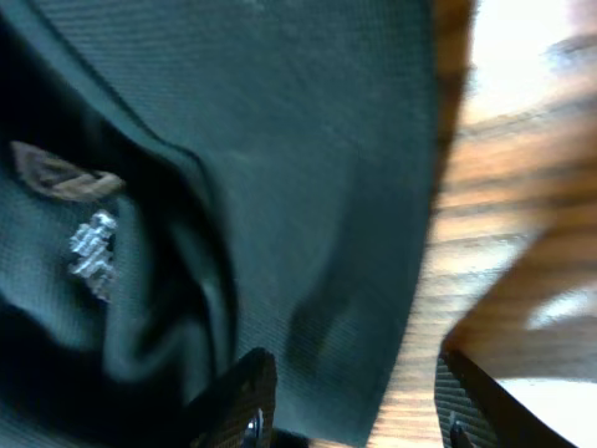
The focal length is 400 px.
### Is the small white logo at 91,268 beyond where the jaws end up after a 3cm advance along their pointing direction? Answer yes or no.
No.

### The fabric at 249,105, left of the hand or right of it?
Left.

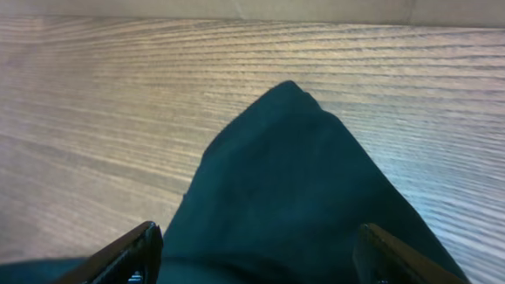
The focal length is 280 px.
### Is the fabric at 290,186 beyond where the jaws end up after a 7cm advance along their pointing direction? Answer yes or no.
Yes.

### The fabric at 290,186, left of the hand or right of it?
Right.

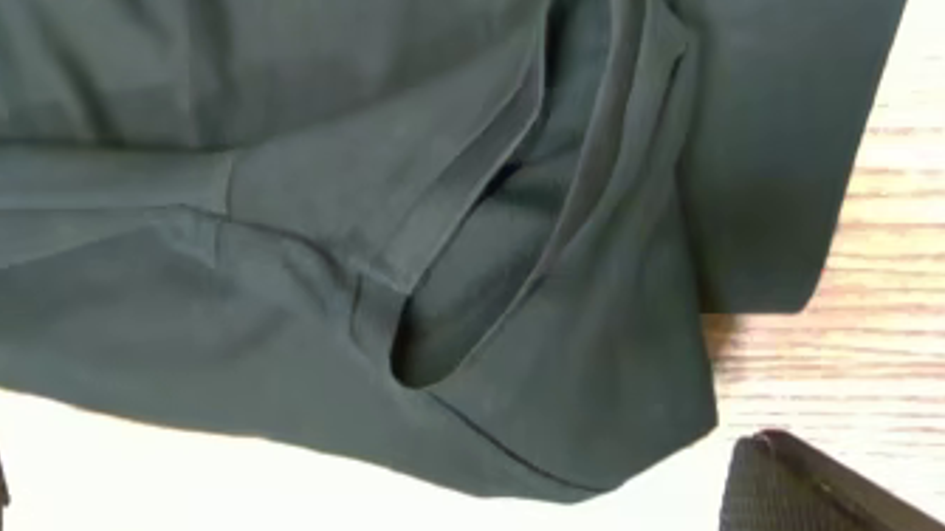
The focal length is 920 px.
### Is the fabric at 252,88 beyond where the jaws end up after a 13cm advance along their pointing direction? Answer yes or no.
Yes.

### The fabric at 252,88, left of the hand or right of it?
Left.

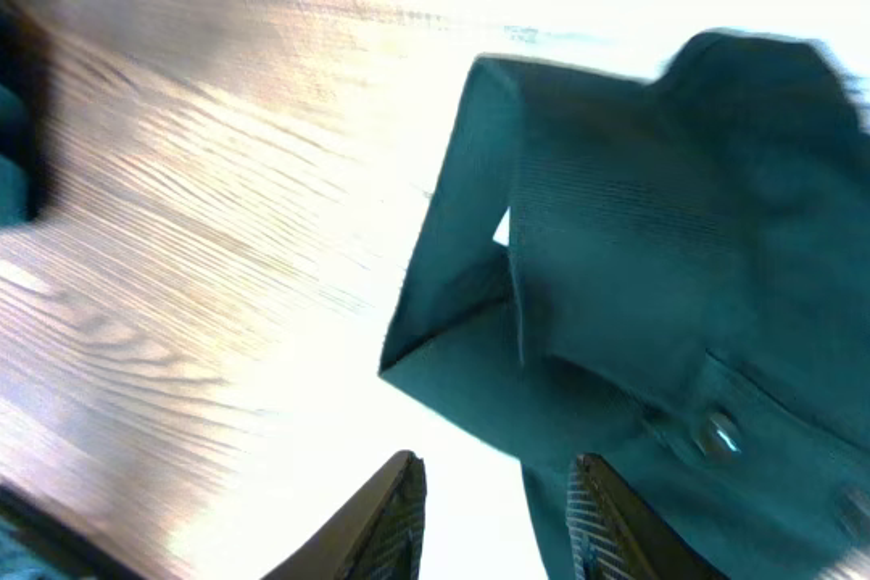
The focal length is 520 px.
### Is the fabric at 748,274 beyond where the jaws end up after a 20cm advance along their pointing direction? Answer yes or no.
No.

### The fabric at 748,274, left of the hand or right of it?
Right.

